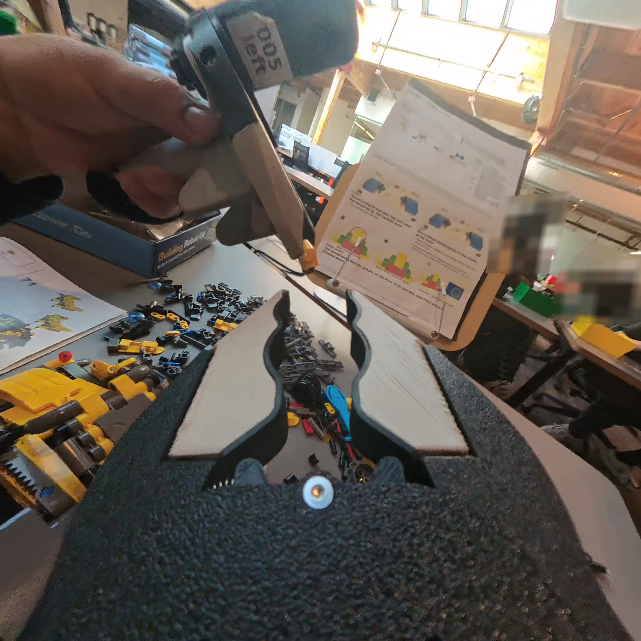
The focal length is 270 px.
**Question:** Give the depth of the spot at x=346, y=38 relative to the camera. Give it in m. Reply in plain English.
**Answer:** From where the picture was taken, the spot at x=346, y=38 is about 0.174 metres away.

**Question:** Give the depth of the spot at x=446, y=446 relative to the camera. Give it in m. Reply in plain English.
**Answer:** From where the picture was taken, the spot at x=446, y=446 is about 0.064 metres away.

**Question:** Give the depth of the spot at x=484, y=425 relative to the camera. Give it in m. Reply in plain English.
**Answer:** From where the picture was taken, the spot at x=484, y=425 is about 0.069 metres away.

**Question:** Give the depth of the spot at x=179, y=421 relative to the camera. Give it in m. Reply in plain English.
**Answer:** From where the picture was taken, the spot at x=179, y=421 is about 0.069 metres away.

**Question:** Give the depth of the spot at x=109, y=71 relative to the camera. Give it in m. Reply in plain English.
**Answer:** From where the picture was taken, the spot at x=109, y=71 is about 0.137 metres away.

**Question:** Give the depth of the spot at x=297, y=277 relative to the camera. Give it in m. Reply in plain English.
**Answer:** From where the picture was taken, the spot at x=297, y=277 is about 0.605 metres away.

